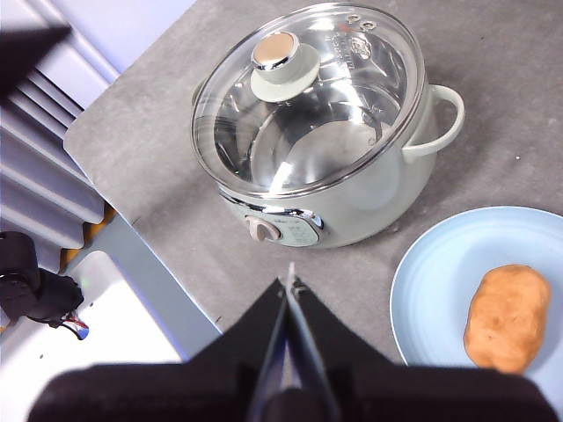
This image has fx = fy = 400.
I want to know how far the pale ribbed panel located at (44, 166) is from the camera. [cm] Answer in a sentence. Seen from the camera, the pale ribbed panel located at (44, 166) lies at a depth of 141.2cm.
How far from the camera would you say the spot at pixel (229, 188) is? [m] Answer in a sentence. Looking through the camera, the spot at pixel (229, 188) is about 0.387m away.
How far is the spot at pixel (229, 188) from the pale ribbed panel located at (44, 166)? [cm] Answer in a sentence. Going straight from the spot at pixel (229, 188) to the pale ribbed panel located at (44, 166) covers 131.2cm.
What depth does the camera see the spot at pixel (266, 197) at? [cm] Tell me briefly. The depth of the spot at pixel (266, 197) is 36.0cm.
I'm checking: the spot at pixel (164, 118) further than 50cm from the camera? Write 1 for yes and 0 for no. 1
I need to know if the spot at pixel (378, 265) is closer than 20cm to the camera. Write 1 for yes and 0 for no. 0
